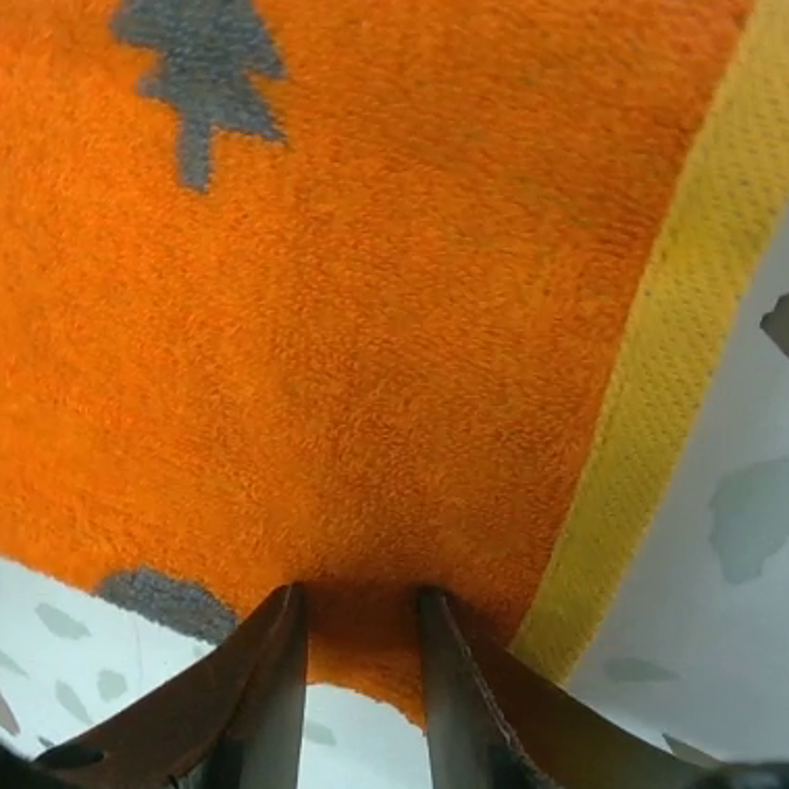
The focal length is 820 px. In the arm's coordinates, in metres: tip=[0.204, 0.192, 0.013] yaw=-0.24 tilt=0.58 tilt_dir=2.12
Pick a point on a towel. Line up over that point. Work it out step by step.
Towel: pixel (202, 302)
Going straight down, the gripper lands at: (362, 606)
Offset right in the image ≈ -0.025 m
Offset up in the image ≈ 0.053 m
Image right, in the arm's axes = (cos(yaw), sin(yaw)) = (cos(-0.24), sin(-0.24)) = (0.971, -0.238)
Image up, in the arm's axes = (-sin(yaw), cos(yaw)) = (0.238, 0.971)
Move = offset right × image right + offset up × image up = -0.025 × (0.971, -0.238) + 0.053 × (0.238, 0.971) = (-0.012, 0.057) m
Goal = tip + move = (0.204, 0.192) + (-0.012, 0.057) = (0.192, 0.249) m
Length of the move = √((-0.012)² + 0.057²) = 0.058 m
Lined up already (within 0.02 m)? 0.058 ≥ 0.02, so no
